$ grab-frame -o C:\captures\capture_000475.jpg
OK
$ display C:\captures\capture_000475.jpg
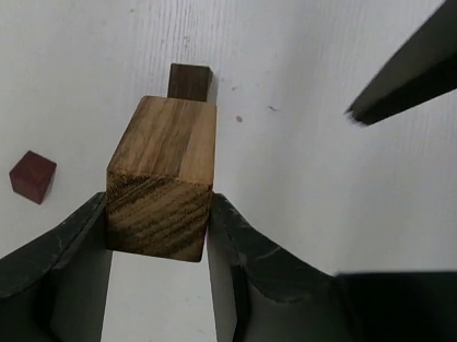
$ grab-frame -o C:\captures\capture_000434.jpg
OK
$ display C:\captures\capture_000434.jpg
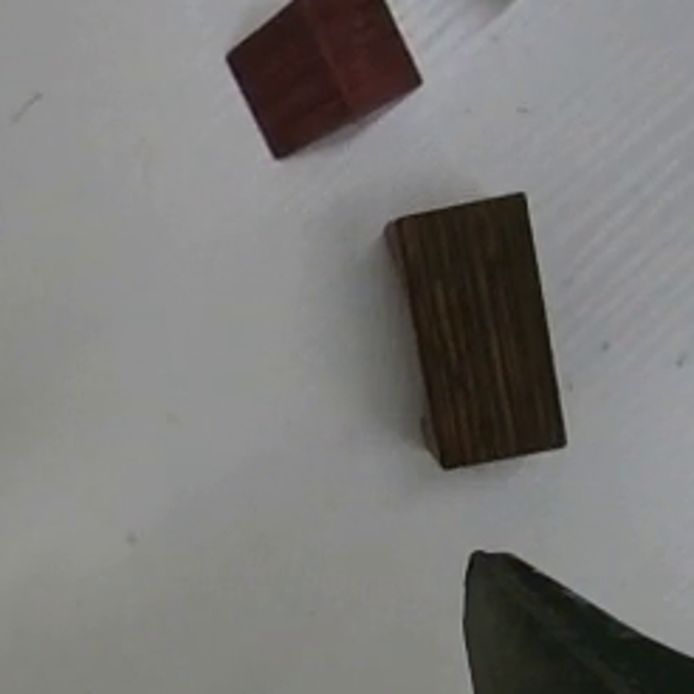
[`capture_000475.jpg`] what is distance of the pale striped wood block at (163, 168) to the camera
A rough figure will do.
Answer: 124 millimeters
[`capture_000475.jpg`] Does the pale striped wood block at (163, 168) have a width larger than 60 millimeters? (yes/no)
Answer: no
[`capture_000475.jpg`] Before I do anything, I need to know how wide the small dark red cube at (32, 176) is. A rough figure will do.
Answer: 34 millimeters
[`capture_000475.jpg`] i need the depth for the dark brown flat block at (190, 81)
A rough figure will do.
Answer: 321 millimeters
